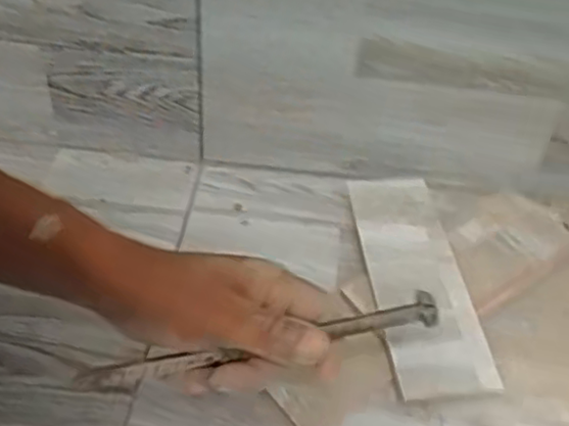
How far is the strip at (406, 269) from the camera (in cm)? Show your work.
Edge pixels: (383, 179), (455, 396)
True size ≈ 16.2 cm
Size in pixels = √((455 - 383)² + (396 - 179)²) = 229 px
Focal length ≈ 690 px
Distance from the camera = focal length · true size / size in pixels = 690 · 16.2 / 229 = 48.8 cm
